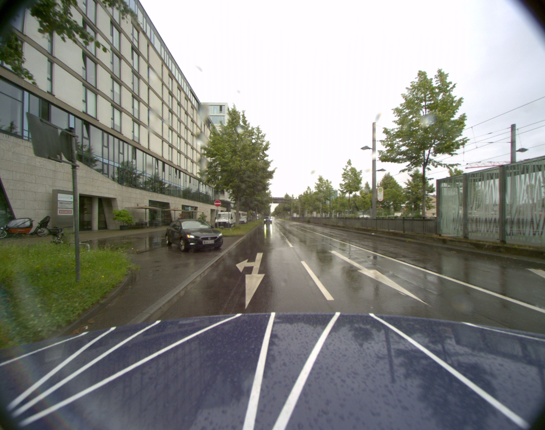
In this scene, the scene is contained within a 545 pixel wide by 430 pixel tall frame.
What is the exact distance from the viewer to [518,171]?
248 inches

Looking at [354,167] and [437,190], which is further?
[354,167]

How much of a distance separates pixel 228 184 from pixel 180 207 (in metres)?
19.7

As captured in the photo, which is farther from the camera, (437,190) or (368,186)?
(368,186)

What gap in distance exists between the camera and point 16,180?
12.4 m

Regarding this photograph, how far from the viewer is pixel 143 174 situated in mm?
25127

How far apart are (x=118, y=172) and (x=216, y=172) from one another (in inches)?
430

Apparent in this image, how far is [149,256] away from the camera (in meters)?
8.20

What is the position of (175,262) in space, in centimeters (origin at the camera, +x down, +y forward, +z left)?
(163, 688, 354)

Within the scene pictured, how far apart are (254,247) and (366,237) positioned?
8.26 meters

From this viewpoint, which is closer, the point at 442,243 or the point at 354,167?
the point at 442,243

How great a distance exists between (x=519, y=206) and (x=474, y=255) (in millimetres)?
1953

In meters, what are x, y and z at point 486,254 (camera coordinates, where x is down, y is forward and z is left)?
(1.31, 6.73, -7.50)

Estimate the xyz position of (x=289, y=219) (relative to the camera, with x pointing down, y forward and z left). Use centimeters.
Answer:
(76, 7663, -616)

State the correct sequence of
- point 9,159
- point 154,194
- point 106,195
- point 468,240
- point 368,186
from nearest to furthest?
1. point 468,240
2. point 9,159
3. point 106,195
4. point 154,194
5. point 368,186

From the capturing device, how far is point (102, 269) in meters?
4.90

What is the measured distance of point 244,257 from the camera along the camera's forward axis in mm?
7789

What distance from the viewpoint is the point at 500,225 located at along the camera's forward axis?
21.2ft

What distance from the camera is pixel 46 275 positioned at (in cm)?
422

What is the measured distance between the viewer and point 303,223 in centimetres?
3946

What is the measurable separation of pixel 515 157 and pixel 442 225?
14.4 m

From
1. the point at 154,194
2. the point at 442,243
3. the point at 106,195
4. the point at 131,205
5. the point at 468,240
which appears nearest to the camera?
the point at 468,240

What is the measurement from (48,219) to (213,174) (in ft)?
39.8
